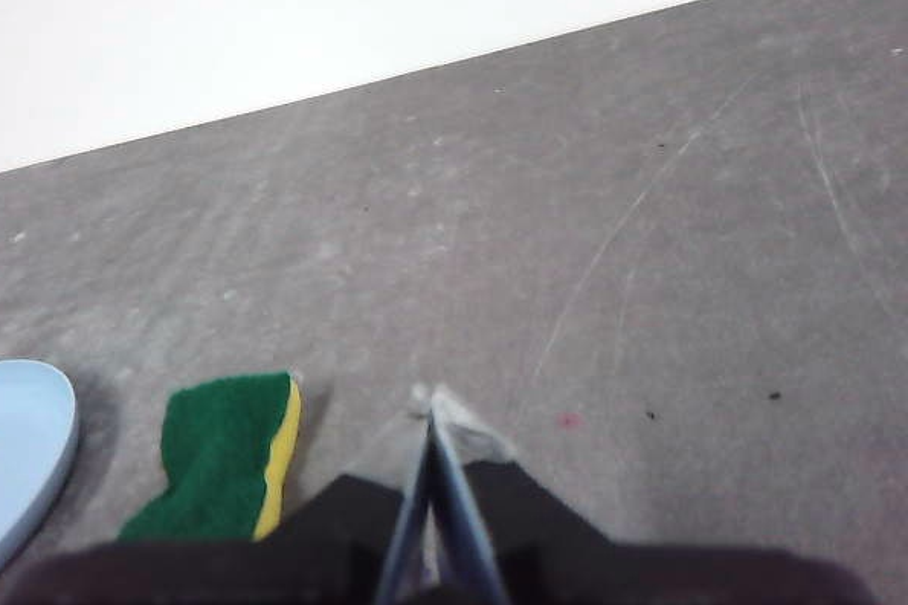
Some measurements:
(1) Is the pale curved scratch at pixel (666, 170) less than 90 cm away from the gripper tips or not?
1) No
2) Yes
Solution: 2) Yes
